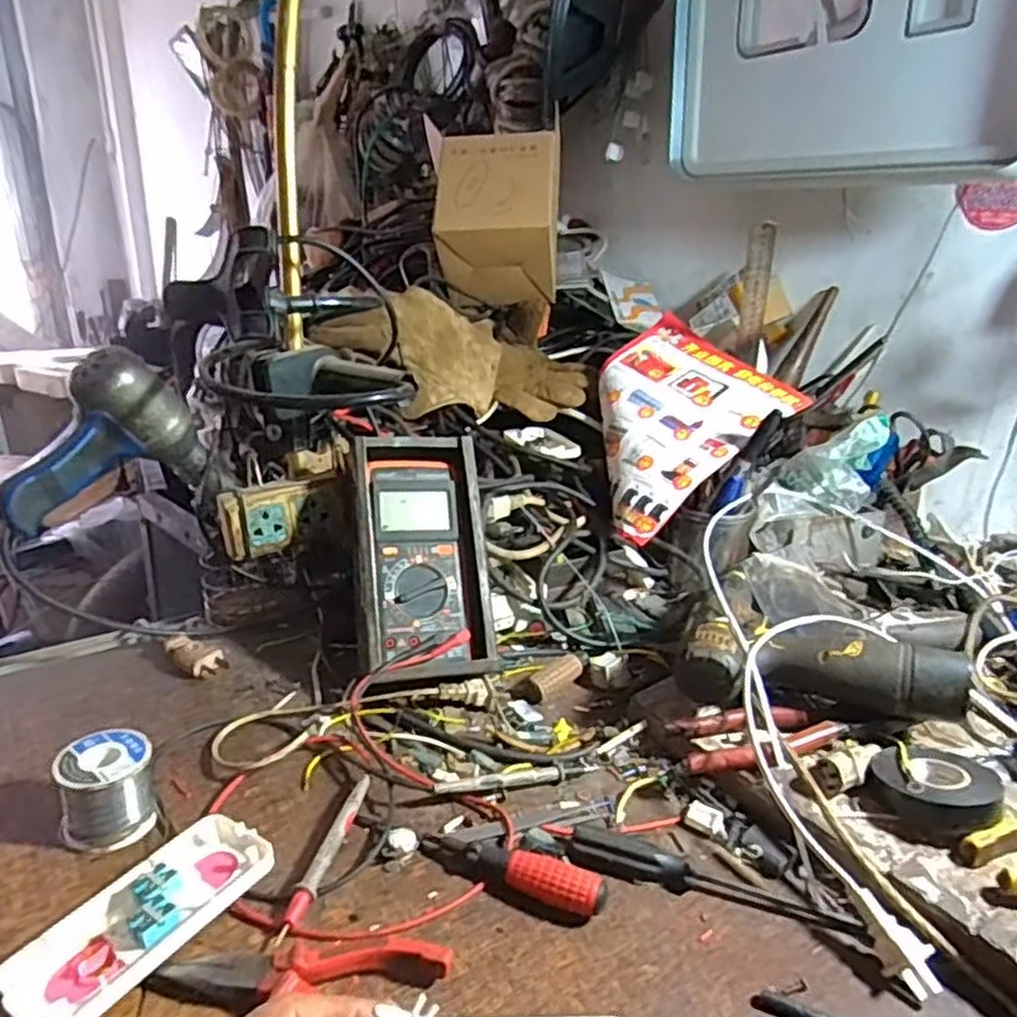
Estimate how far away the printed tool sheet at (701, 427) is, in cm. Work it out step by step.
Opposite edges: (621, 540), (801, 391)
Real size across the line of sight ≈ 25.9 cm
Size in pixels = √((801 - 621)² + (540 - 391)²) = 234 px
Focal length ≈ 750 px
Distance = focal length · real size / size in pixels = 750 · 25.9 / 234 = 83.0 cm
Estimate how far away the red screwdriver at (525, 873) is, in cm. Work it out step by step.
Opposite edges: (425, 838), (603, 903)
Real size across the line of sight ≈ 11.2 cm
Size in pixels = √((603 - 425)² + (903 - 838)²) = 189 px
Distance = focal length · real size / size in pixels = 750 · 11.2 / 189 = 44.4 cm
